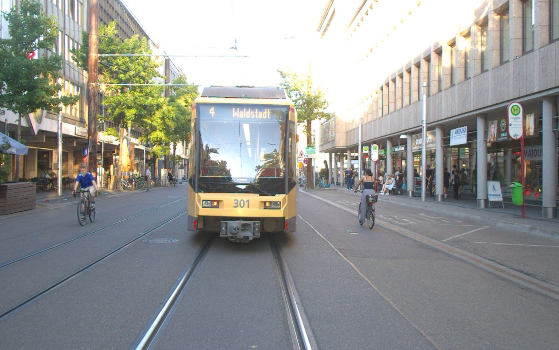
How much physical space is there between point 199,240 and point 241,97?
128 inches

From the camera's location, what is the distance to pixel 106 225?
15.4 m

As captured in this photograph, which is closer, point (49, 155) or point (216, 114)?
point (216, 114)

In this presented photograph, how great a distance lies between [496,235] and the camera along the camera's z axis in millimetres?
13669

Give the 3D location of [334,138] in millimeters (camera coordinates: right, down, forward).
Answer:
(5804, -3644, 55255)

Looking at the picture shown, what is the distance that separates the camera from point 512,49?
19.1m

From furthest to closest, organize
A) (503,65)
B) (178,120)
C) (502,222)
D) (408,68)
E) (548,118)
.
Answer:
1. (178,120)
2. (408,68)
3. (503,65)
4. (548,118)
5. (502,222)

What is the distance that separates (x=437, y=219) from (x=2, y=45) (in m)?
18.0

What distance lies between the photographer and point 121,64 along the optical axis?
34.3 m

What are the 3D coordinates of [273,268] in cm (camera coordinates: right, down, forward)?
(-10, 144, 847)

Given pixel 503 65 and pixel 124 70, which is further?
pixel 124 70

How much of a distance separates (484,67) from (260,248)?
628 inches

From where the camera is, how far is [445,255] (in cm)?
1064

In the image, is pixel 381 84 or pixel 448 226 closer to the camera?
pixel 448 226

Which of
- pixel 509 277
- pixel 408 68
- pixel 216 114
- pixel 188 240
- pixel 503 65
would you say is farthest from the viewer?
pixel 408 68

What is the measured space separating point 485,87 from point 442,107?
185 inches

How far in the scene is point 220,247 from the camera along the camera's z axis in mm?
10755

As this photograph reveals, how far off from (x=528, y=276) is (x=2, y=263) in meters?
8.82

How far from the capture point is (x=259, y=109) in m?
10.7

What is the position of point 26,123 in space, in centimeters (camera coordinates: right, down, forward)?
(-1204, -230, 2469)

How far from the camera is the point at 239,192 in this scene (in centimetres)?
1010

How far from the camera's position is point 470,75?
2380 cm

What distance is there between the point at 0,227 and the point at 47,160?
26.7m
